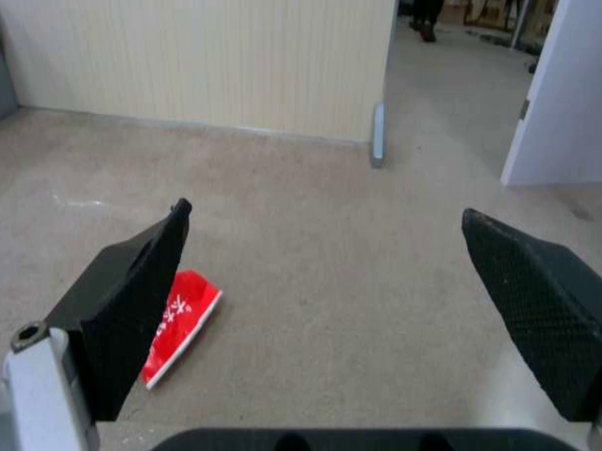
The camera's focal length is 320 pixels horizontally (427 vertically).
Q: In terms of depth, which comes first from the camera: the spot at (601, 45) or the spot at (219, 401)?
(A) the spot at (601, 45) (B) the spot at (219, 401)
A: (B) the spot at (219, 401)
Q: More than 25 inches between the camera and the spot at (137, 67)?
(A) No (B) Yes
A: (B) Yes
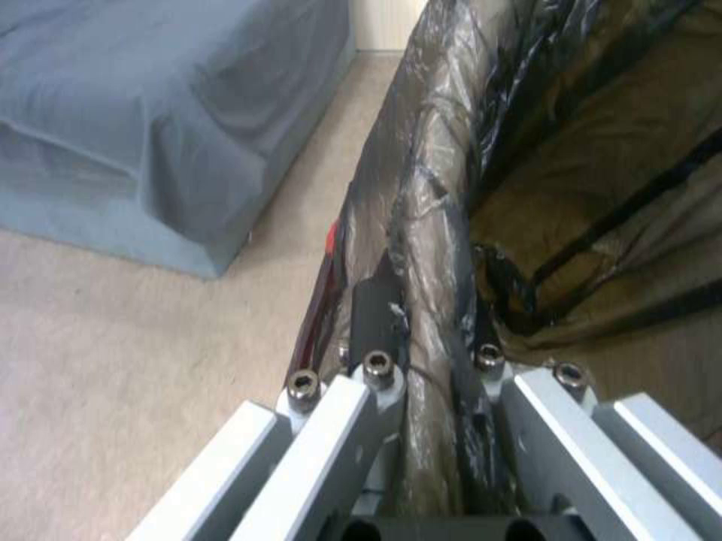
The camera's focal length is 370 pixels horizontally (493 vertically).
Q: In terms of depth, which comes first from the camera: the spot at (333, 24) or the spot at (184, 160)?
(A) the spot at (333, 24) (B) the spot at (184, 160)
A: (B) the spot at (184, 160)
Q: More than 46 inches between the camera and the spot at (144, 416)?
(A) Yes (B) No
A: (B) No
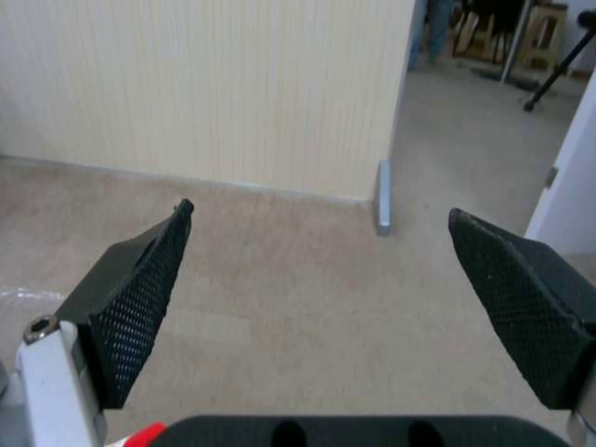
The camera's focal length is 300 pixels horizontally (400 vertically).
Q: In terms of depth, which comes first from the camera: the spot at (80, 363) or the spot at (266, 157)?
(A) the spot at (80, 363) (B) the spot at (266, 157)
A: (A) the spot at (80, 363)
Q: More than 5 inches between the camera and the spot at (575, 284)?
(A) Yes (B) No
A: (B) No
